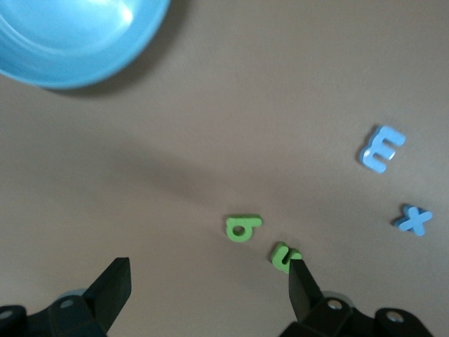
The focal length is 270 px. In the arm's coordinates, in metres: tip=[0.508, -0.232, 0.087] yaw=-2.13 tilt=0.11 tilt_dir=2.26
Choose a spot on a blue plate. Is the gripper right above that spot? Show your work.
Blue plate: at (59, 43)
Where the gripper would land: (219, 218)
Error right in the picture ≈ -0.128 m
Error up in the picture ≈ 0.155 m
Picture right, in the arm's axes = (cos(yaw), sin(yaw)) = (cos(-2.13), sin(-2.13)) = (-0.531, -0.848)
Picture up, in the arm's axes = (-sin(yaw), cos(yaw)) = (0.848, -0.531)
Move = error right × picture right + error up × picture up = -0.128 × (-0.531, -0.848) + 0.155 × (0.848, -0.531) = (0.199, 0.026) m
Goal = tip + move = (0.508, -0.232) + (0.199, 0.026) = (0.707, -0.206) m
Distance to move = √(0.199² + 0.026²) = 0.201 m
Lined up (within 0.02 m)? 0.201 ≥ 0.02, so no
